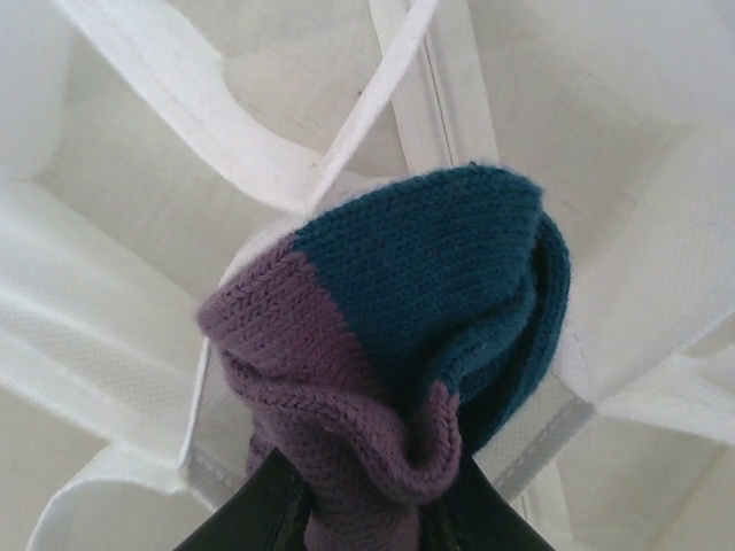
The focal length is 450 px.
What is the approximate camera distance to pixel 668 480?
16.1cm

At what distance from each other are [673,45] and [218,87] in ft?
0.436

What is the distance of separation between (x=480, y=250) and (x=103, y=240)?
12.6 centimetres

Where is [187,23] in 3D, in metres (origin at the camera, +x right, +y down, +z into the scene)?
(-0.051, -0.072, 0.130)

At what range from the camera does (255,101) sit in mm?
135

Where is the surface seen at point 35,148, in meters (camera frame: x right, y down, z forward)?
(-0.102, -0.038, 0.138)

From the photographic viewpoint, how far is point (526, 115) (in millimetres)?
135

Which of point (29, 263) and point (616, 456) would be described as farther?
point (616, 456)

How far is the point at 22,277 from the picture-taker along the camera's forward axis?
135mm

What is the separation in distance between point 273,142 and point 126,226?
2.17 inches

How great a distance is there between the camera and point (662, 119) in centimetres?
13.5

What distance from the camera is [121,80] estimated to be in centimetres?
13.3

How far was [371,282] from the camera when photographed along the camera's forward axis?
0.067 metres

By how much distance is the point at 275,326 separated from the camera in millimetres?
67

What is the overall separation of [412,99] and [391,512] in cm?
11.1

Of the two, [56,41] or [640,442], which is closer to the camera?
[56,41]

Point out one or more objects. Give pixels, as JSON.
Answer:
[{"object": "bundled sock", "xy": [414, 321]}]

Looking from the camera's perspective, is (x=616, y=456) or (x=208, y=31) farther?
(x=616, y=456)
